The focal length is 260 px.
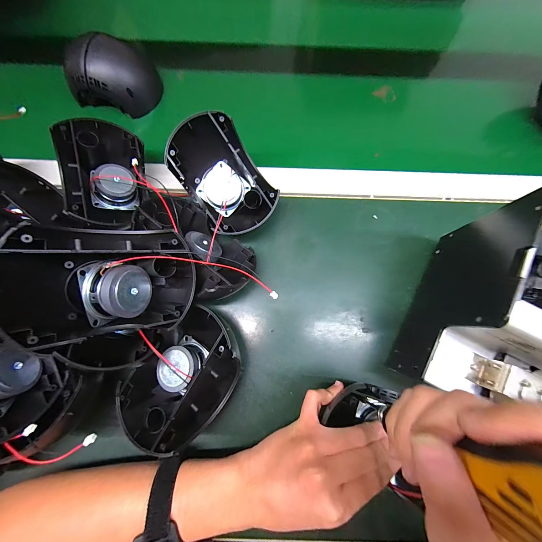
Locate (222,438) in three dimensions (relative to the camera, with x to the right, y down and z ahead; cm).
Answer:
(-5.2, 17.8, 27.3)

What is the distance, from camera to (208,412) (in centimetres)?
26.5

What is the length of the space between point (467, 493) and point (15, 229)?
0.269m

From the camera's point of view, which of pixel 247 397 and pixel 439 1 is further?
pixel 439 1

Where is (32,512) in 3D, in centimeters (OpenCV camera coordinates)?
(-21.7, 21.9, 23.3)

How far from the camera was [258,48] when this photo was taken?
2.062 ft

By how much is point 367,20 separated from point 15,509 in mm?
1010

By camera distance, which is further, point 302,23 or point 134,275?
point 302,23

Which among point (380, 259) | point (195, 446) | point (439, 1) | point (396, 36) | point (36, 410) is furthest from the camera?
point (396, 36)

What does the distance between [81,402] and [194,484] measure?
0.125 meters

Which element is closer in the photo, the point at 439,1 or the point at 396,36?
the point at 439,1

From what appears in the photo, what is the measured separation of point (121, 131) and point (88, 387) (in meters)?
0.287

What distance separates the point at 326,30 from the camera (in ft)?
2.082

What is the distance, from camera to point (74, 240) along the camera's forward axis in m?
0.194

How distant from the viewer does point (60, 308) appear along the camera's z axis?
0.202 metres

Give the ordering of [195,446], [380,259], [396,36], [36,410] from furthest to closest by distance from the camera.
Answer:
1. [396,36]
2. [380,259]
3. [195,446]
4. [36,410]

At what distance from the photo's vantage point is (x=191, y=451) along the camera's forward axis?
10.21 inches

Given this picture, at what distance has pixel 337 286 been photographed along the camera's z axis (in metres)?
0.328

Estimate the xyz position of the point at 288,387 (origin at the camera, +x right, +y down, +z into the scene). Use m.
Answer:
(0.021, 0.136, 0.300)

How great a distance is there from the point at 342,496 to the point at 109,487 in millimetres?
249

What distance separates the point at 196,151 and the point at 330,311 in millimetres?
249

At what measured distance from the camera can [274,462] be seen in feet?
0.723

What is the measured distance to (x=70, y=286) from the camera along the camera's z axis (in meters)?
0.211
